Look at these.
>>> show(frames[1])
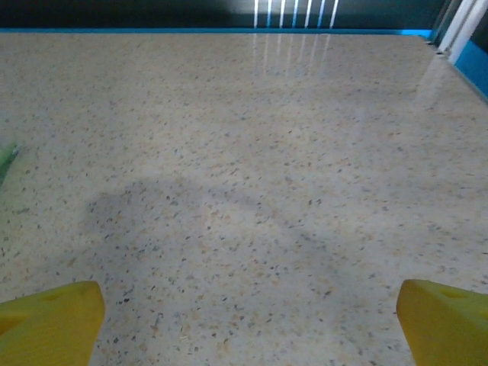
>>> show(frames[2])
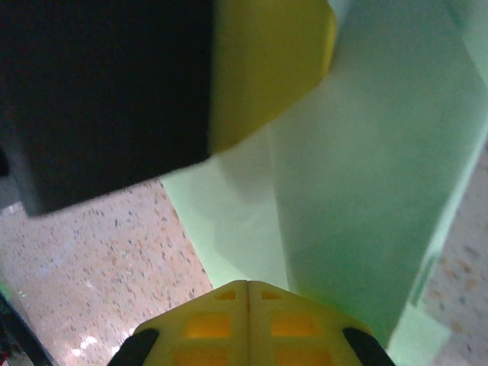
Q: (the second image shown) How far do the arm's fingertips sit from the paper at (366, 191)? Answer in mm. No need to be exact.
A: Something like 48 mm.
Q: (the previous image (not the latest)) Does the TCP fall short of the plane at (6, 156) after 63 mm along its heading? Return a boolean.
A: true
